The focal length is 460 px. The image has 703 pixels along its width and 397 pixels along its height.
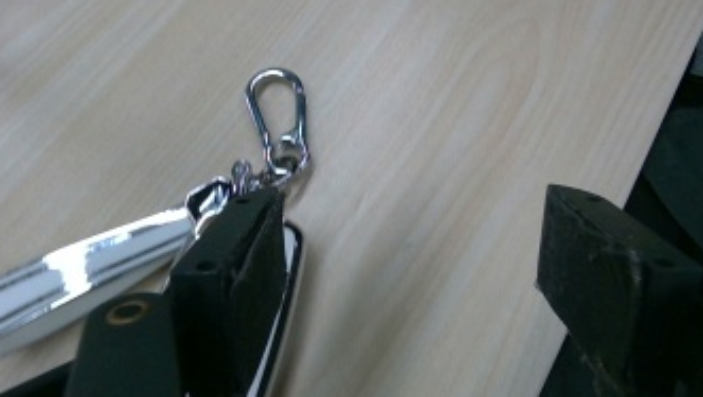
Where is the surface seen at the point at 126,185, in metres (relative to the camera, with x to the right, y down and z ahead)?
(-0.080, -0.005, 0.169)

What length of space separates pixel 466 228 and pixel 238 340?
0.338ft

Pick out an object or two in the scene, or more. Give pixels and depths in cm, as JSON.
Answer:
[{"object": "chrome carabiner", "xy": [279, 122], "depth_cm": 17.5}, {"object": "striped white strap", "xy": [66, 281], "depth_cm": 14.0}]

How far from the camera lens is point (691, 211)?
24.3 cm

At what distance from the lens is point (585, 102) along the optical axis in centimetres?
17.2

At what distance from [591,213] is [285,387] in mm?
106

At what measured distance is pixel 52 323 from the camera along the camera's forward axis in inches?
5.72

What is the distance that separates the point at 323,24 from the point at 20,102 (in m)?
0.12

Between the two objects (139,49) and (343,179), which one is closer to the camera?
(343,179)

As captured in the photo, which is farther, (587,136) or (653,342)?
(587,136)

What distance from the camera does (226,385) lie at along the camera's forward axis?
73 mm

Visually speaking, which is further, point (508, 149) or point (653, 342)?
point (508, 149)

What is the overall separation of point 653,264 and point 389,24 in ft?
0.49

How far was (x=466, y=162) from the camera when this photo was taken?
0.546 ft

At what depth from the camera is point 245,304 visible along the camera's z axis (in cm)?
7.8

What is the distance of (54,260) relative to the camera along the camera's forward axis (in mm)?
142

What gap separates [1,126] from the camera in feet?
0.59

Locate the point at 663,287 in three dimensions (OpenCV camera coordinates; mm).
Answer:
(46, 13, 66)
